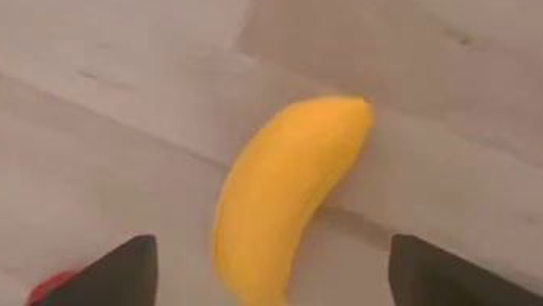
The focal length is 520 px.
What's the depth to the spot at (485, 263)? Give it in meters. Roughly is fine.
Looks like 0.21 meters.
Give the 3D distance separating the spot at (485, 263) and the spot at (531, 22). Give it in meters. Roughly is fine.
approx 0.09 meters
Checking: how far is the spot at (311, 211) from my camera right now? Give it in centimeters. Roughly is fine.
That's 20 centimeters.
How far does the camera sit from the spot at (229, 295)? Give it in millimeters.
I'd estimate 224 millimeters.
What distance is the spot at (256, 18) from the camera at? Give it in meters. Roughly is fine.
Depth: 0.21 meters.
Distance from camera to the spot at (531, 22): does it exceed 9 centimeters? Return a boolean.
True
